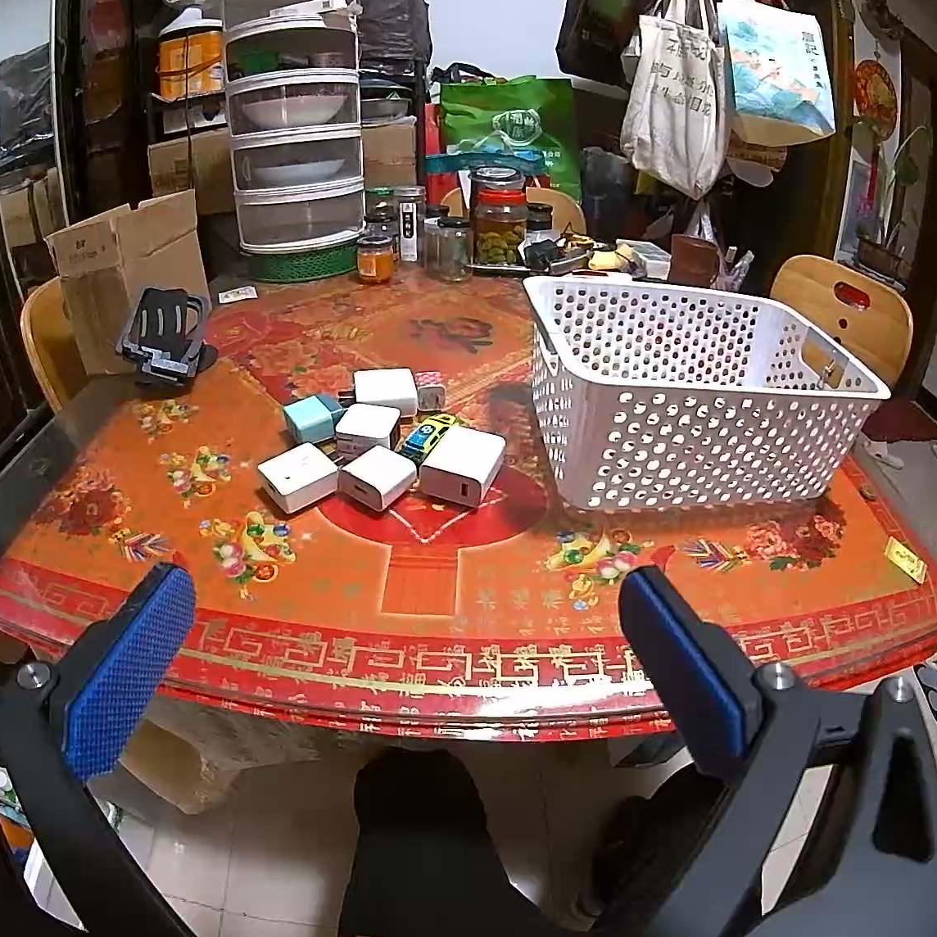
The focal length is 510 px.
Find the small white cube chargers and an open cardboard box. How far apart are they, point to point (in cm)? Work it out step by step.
Small white cube chargers: pixel (385, 437), depth ≈ 40.8 cm
Open cardboard box: pixel (128, 274), depth ≈ 51.7 cm
Offset in the image plane ≈ 36.5 cm
Depth offset = 51.7 − 40.8 = 10.9 cm
Distance = √(offset in the image plane² + depth offset²) = √(36.5² + 10.9²) = 38.1 cm
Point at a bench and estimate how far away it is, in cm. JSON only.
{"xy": [341, 586], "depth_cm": 32.0}
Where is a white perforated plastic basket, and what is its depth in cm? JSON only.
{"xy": [693, 414], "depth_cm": 29.2}
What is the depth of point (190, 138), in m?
1.117
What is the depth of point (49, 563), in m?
0.321
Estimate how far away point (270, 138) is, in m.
0.732
